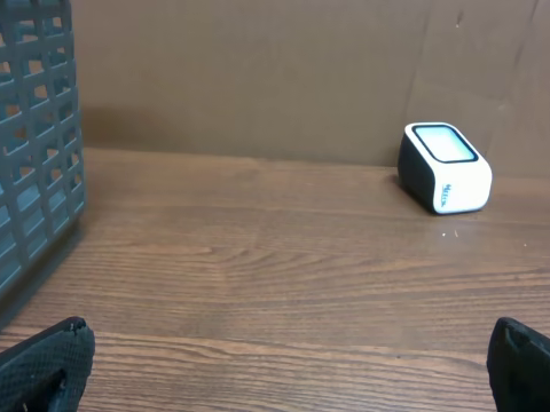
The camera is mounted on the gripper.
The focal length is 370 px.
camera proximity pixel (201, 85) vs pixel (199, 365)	pixel (199, 365)
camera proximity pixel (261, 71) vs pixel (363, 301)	pixel (363, 301)
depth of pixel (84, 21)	55.8 cm
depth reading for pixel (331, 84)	56.9 cm
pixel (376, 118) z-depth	58.9 cm
